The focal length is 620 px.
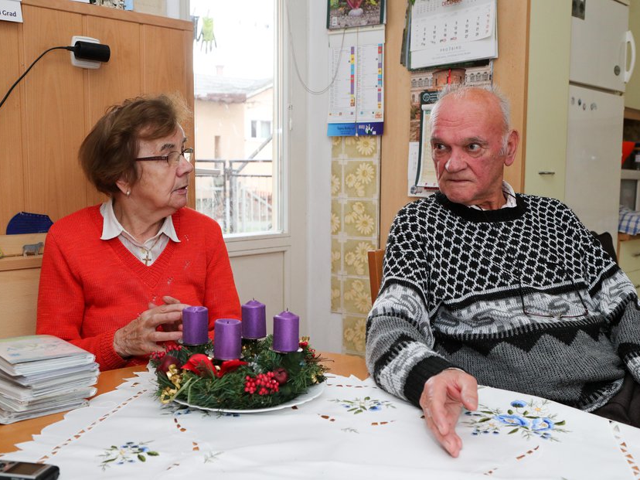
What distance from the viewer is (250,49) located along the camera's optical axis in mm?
2871

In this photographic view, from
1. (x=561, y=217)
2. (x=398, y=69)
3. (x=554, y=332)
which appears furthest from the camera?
(x=398, y=69)

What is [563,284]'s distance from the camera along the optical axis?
146cm

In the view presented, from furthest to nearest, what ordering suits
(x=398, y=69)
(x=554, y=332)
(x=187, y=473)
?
(x=398, y=69), (x=554, y=332), (x=187, y=473)

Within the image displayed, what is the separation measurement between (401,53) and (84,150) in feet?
5.07

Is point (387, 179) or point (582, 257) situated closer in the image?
point (582, 257)

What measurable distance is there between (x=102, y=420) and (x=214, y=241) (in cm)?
81

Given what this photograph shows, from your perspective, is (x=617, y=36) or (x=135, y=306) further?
(x=617, y=36)

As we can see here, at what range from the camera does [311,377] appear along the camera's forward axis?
103cm

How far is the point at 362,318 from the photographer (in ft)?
9.81

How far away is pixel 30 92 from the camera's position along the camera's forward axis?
168cm

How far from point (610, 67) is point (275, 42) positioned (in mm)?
1572

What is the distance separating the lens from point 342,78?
9.56 ft

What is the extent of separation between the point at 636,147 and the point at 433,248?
119 inches

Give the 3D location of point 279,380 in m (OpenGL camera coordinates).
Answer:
(-0.06, -0.22, -0.98)

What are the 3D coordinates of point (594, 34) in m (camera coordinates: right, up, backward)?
(1.21, 0.91, -2.70)

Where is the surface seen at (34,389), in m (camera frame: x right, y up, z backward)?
(-0.45, -0.23, -0.98)

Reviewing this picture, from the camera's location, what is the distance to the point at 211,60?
8.90 feet

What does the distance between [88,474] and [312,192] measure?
7.82 ft

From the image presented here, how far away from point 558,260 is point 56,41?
4.78 ft

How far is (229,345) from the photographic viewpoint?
1.01m

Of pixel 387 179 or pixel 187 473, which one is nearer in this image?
pixel 187 473

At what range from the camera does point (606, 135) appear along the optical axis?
112 inches
